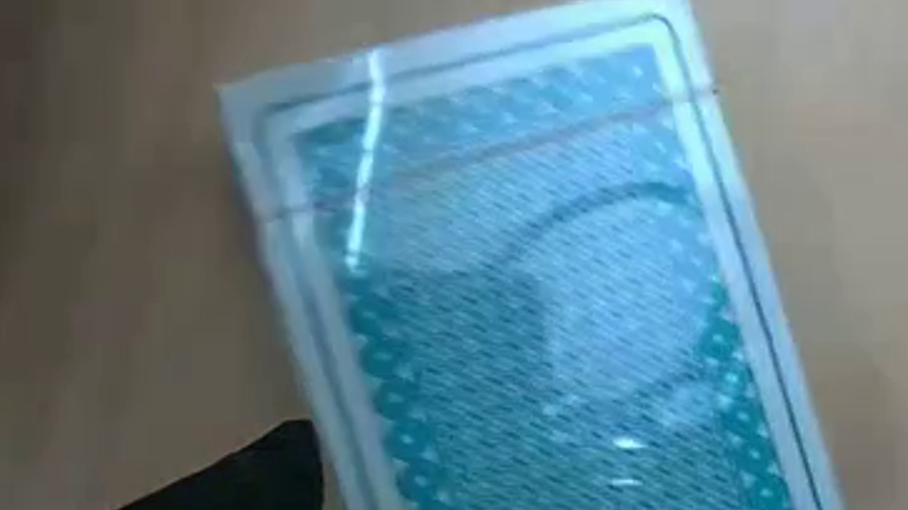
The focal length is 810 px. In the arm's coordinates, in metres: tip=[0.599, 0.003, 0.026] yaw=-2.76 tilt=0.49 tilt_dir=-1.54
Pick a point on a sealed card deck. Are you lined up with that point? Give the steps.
Sealed card deck: at (541, 338)
Where the gripper would land: (634, 462)
Offset right in the image ~ -0.014 m
Offset up in the image ~ 0.016 m
Image right, in the arm's axes = (cos(yaw), sin(yaw)) = (cos(-2.76), sin(-2.76)) = (-0.928, -0.372)
Image up, in the arm's axes = (-sin(yaw), cos(yaw)) = (0.372, -0.928)
Move = offset right * image right + offset up * image up = -0.014 * (-0.928, -0.372) + 0.016 * (0.372, -0.928) = (0.019, -0.010) m
New position = tip + move = (0.599, 0.003) + (0.019, -0.010) = (0.618, -0.007) m
Length of the move = sqrt(0.019**2 + (-0.010)**2) = 0.021 m
Lined up (within 0.02 m)? 0.021 >= 0.02, so no
